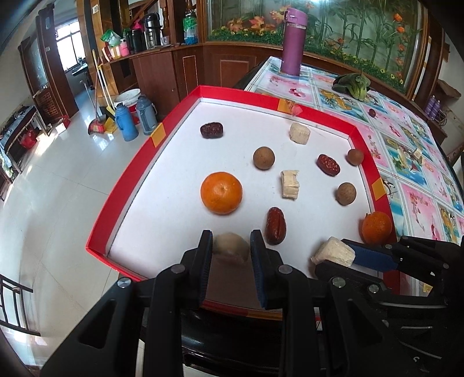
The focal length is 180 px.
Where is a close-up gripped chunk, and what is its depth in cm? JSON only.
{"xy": [231, 248], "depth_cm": 10.4}
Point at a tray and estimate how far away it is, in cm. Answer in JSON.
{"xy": [128, 174], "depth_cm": 14.0}
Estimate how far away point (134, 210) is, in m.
0.145
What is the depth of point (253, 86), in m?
0.315
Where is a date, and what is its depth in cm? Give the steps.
Location: (275, 222)
Edges: (265, 224), (286, 228)
Size in pixels = sqrt((286 - 265)^2 + (228 - 224)^2) = 21 px
Real size: about 1.6 cm
Depth = focal length * real size / size in pixels = 180 * 1.6 / 21 = 13.7 cm
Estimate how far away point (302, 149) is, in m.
0.205
